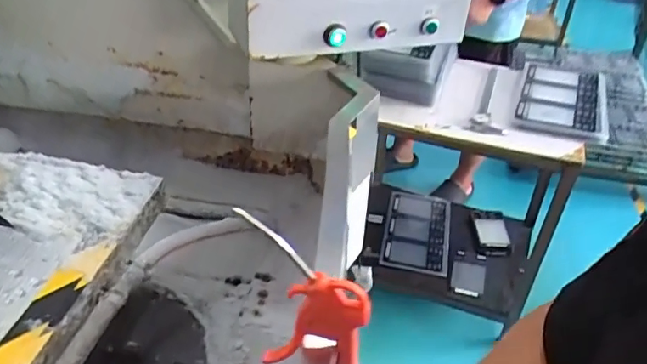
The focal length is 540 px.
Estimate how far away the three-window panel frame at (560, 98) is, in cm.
147.6
